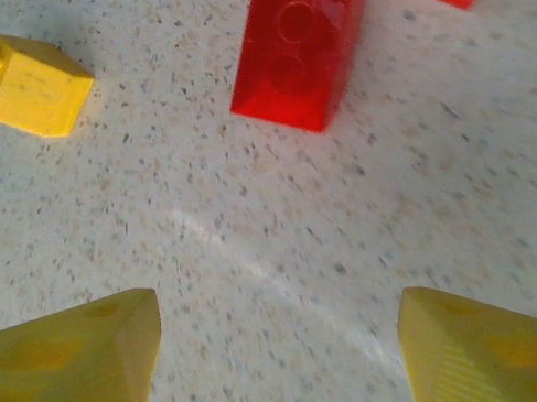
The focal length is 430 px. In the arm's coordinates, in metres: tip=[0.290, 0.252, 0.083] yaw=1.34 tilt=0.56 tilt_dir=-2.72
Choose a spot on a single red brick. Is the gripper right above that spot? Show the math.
Single red brick: at (298, 46)
Spot straight below the gripper: (343, 240)
Gap right in the image ≈ -0.007 m
Gap up in the image ≈ 0.065 m
Image right, in the arm's axes = (cos(yaw), sin(yaw)) = (cos(1.34), sin(1.34)) = (0.229, 0.973)
Image up, in the arm's axes = (-sin(yaw), cos(yaw)) = (-0.973, 0.229)
Move = gap right · image right + gap up · image up = -0.007 · (0.229, 0.973) + 0.065 · (-0.973, 0.229) = (-0.065, 0.008) m
New position = tip + move = (0.290, 0.252) + (-0.065, 0.008) = (0.225, 0.260) m
Distance to move = √((-0.065)² + 0.008²) = 0.065 m
Lined up (within 0.02 m)? 0.065 ≥ 0.02, so no
